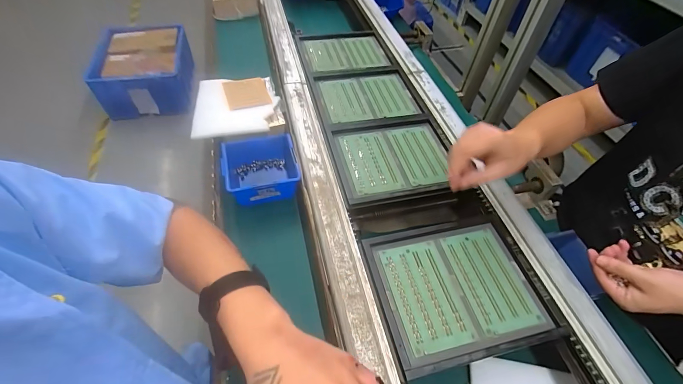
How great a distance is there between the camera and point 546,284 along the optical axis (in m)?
0.433

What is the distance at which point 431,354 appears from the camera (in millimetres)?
372

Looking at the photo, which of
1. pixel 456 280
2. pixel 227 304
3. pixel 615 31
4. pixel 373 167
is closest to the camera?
pixel 227 304

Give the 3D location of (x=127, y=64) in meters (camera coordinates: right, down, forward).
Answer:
(-1.012, -0.601, 1.499)

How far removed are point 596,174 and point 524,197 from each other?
0.411 ft

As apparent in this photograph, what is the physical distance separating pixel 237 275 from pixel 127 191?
0.150 m

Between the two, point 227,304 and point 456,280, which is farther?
point 456,280

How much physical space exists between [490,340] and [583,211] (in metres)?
0.390

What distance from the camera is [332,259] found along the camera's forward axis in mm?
431

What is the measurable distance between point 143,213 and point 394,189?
1.160ft

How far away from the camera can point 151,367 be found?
274mm

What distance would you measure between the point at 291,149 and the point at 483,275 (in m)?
0.365

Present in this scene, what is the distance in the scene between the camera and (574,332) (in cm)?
39.7

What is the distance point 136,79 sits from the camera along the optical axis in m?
1.455

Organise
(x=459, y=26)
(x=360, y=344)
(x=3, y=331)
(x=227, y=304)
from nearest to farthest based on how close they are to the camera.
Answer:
1. (x=3, y=331)
2. (x=227, y=304)
3. (x=360, y=344)
4. (x=459, y=26)

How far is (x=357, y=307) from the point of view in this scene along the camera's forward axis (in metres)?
0.392

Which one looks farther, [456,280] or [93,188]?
[456,280]

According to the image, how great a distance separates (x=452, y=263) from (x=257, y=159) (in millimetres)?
382

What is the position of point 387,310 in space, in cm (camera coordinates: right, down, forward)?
(5.9, 15.1, 40.3)

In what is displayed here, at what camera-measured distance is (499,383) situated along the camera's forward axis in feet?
1.442

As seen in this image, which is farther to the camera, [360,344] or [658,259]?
[658,259]

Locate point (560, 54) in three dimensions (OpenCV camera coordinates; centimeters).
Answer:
(124.0, -77.6, 179.3)

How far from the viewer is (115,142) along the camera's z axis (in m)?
1.603
